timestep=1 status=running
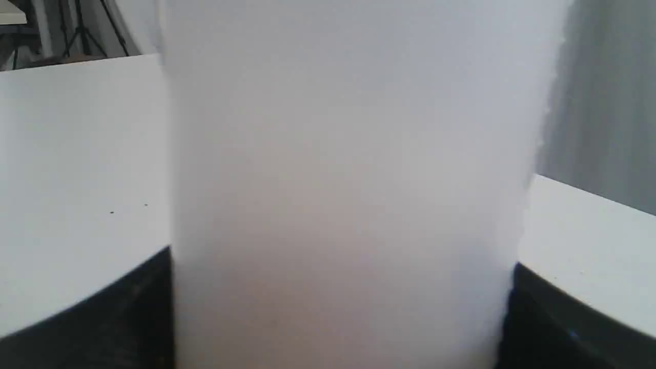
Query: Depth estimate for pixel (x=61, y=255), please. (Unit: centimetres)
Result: 28.2
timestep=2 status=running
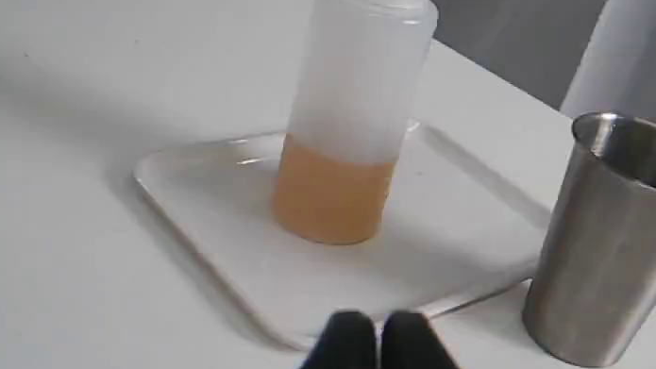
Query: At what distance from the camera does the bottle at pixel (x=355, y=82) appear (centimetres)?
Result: 46.5
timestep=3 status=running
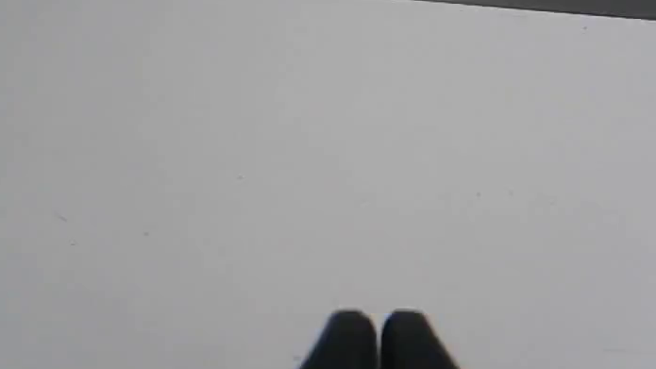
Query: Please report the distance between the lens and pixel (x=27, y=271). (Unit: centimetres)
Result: 37.2
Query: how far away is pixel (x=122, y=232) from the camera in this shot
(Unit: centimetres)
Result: 40.2
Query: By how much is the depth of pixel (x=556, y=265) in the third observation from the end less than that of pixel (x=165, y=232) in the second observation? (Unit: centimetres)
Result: 16.2
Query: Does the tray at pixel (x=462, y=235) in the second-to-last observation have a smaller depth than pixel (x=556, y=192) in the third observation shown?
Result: No.
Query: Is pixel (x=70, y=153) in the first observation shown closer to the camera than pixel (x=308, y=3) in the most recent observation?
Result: Yes.
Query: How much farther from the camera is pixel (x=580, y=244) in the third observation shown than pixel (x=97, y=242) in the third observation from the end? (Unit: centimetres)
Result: 14.0
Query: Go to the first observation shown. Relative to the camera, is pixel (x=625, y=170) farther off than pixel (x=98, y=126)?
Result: Yes.
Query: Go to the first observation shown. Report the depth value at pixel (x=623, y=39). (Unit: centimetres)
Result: 77.8
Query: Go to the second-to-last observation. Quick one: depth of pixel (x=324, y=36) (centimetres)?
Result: 46.7
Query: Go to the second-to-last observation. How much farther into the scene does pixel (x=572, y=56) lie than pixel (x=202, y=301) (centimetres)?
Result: 97.0
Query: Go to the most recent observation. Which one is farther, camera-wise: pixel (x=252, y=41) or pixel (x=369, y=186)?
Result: pixel (x=252, y=41)
